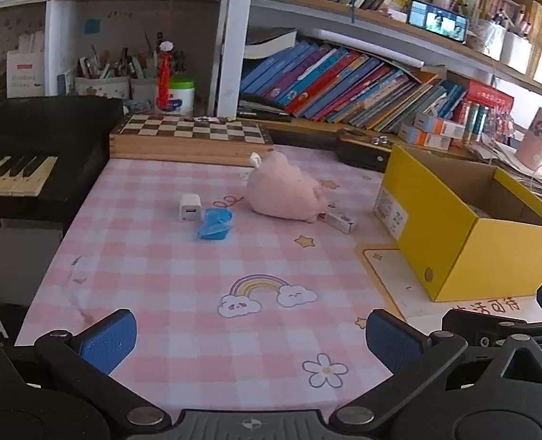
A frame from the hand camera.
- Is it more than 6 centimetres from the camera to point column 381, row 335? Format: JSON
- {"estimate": true}
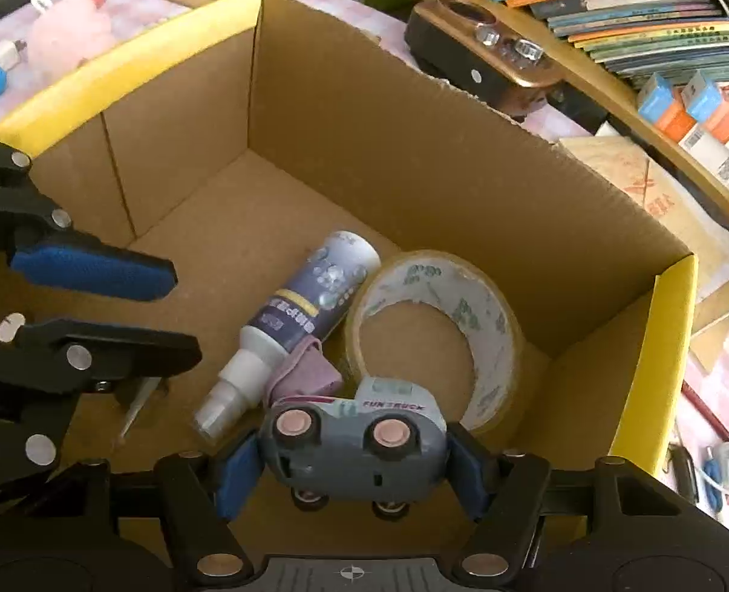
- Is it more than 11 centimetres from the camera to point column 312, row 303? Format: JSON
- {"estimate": true}
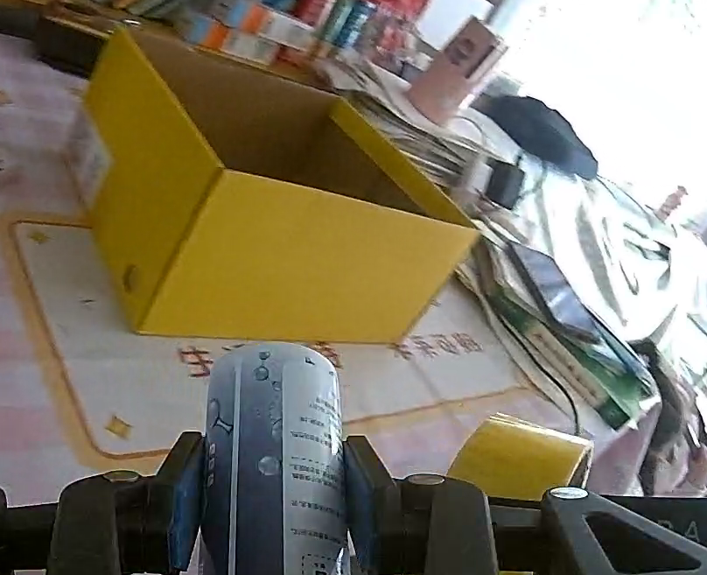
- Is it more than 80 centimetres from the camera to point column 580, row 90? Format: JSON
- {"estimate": true}
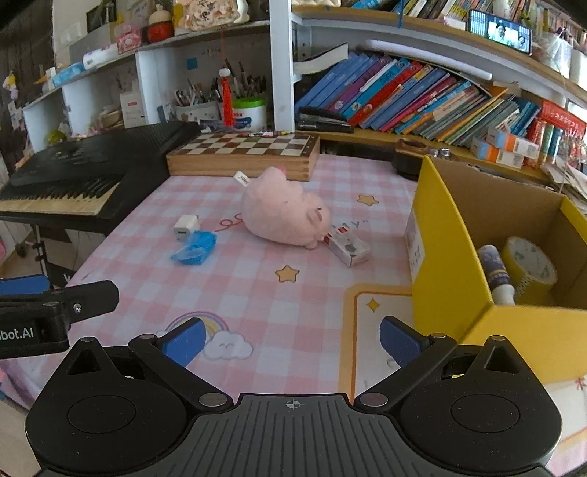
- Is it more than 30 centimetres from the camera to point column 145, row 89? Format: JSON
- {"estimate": true}
